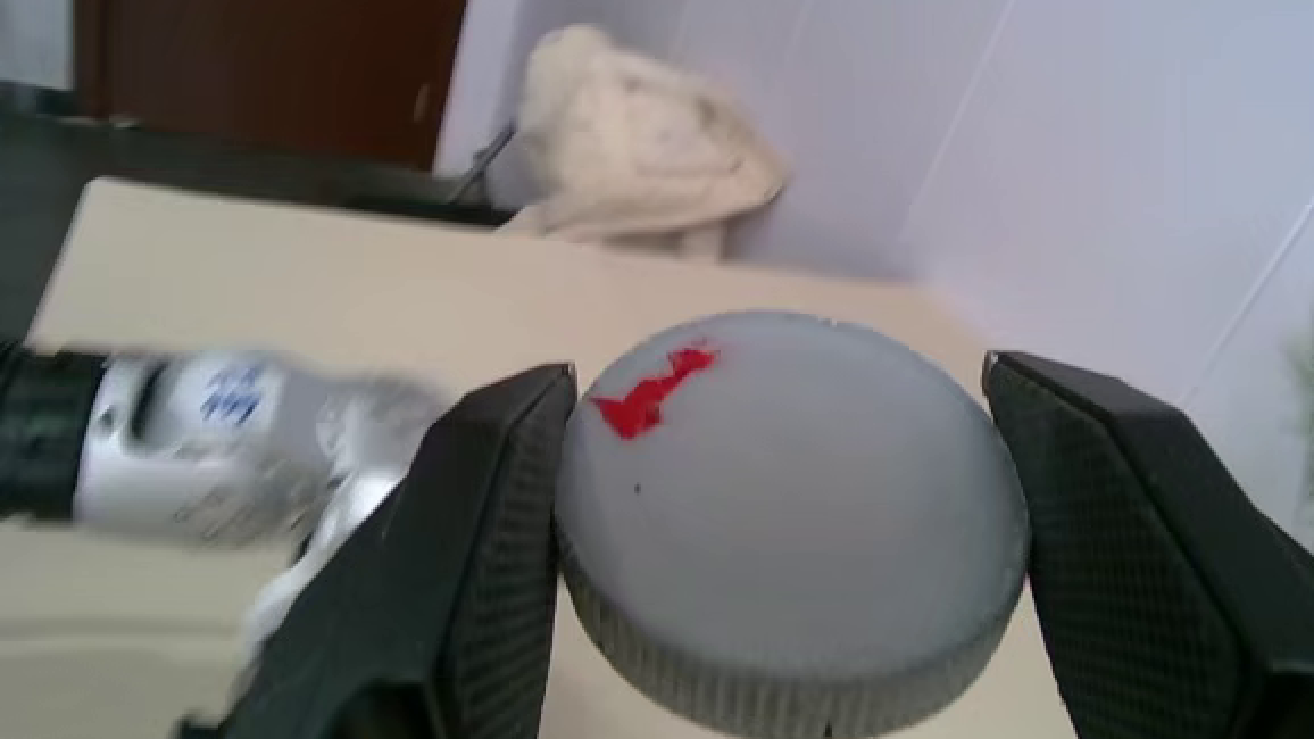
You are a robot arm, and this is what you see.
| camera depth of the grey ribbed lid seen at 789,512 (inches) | 3.4 |
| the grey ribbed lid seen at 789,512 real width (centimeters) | 4.5 |
